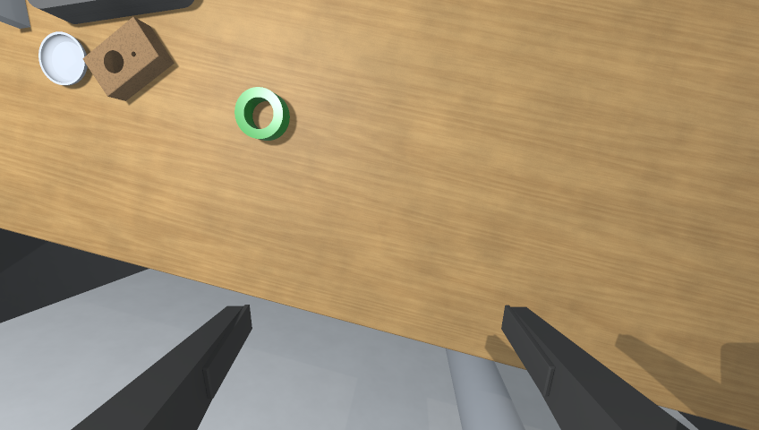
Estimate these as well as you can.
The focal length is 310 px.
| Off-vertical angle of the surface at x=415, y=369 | 0 degrees |
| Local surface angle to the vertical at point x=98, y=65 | 90 degrees |
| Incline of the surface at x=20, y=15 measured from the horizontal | 90 degrees |
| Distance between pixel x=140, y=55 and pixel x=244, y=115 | 12.2 cm |
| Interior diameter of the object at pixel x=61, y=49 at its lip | 5.1 cm |
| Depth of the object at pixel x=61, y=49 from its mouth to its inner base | 0.7 cm |
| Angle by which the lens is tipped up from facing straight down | 9 degrees |
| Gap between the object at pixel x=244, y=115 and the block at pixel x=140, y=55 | 9.2 cm |
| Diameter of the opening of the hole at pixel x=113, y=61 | 2.3 cm |
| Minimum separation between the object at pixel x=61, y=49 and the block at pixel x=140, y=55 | 1.1 cm |
